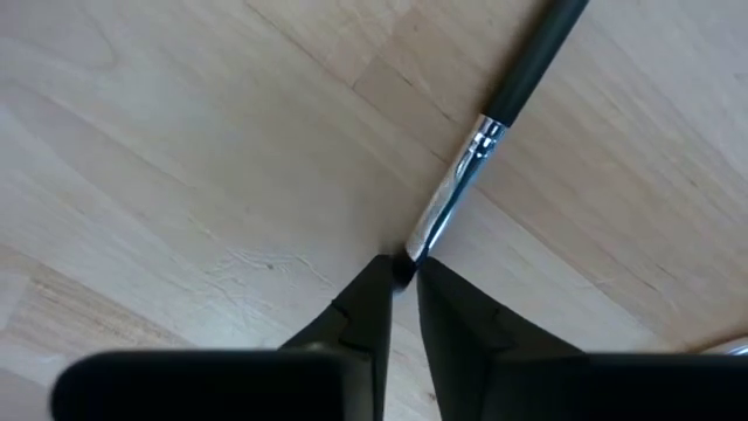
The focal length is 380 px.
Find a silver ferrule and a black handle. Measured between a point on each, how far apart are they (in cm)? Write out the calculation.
Silver ferrule: at (486, 133), depth: about 9.8 cm
Black handle: at (516, 89), depth: about 9.2 cm
Gap in the image plane: about 1.1 cm
Depth gap = 9.8 - 9.2 = 0.6 cm
Total distance = sqrt(gap in the image plane^2 + depth gap^2) = sqrt(1.1^2 + 0.6^2) = 1.3 cm
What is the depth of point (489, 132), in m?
0.097
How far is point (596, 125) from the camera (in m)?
0.097
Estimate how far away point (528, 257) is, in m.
0.112
